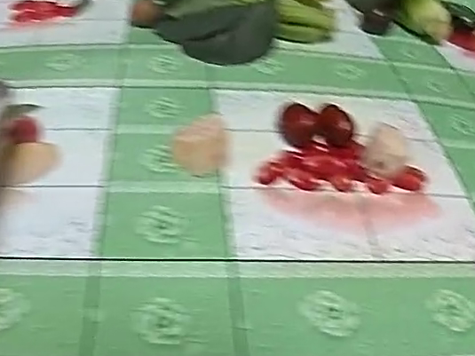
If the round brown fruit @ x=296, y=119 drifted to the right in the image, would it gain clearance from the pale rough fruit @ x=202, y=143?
yes

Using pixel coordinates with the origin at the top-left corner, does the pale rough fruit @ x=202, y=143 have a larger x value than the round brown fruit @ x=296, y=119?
no

